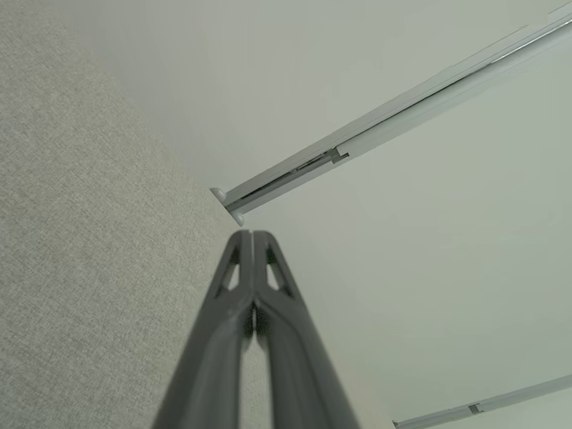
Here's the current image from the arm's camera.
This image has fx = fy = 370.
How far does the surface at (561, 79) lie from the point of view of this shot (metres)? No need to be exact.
About 0.67 m

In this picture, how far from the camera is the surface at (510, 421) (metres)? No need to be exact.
About 1.23 m

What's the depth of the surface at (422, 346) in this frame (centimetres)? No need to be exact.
About 105 cm

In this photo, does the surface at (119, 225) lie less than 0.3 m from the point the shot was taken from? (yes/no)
Yes

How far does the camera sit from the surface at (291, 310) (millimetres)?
About 75 mm

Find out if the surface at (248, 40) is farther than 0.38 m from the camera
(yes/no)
Yes

